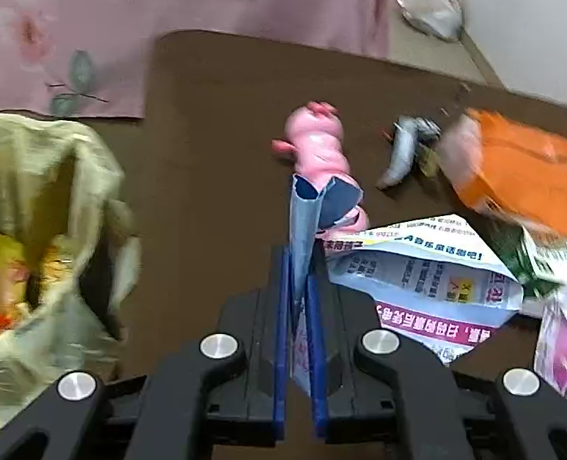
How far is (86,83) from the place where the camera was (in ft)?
1.886

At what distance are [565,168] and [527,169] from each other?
44 mm

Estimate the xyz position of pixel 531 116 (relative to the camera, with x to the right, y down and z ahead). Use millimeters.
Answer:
(303, -128, 477)

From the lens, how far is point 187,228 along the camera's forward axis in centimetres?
26.1

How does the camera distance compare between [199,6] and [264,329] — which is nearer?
[264,329]

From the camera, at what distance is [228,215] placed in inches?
10.82

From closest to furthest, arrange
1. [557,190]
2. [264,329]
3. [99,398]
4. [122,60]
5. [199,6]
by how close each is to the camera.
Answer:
1. [99,398]
2. [264,329]
3. [557,190]
4. [199,6]
5. [122,60]

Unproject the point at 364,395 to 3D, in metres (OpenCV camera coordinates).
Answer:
(0.014, 0.029, 0.073)

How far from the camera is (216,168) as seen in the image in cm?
29.9

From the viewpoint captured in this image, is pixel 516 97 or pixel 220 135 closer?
pixel 220 135

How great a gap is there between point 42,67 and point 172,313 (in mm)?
519

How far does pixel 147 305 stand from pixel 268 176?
0.125m

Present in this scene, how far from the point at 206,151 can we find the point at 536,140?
26.9cm

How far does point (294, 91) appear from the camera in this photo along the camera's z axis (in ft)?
1.264

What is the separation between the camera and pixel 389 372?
0.075 metres

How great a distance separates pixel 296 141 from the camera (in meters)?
0.311

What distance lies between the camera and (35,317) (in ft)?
0.716

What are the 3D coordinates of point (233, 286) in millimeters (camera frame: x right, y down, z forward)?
(-27, 31, 242)

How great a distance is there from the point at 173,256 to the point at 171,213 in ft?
0.102

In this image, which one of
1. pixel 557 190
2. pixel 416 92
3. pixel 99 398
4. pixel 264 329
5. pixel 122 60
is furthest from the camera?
pixel 122 60

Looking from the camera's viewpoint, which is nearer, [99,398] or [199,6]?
[99,398]

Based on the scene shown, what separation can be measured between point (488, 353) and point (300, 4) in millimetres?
441

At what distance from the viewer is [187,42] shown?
40.7 centimetres
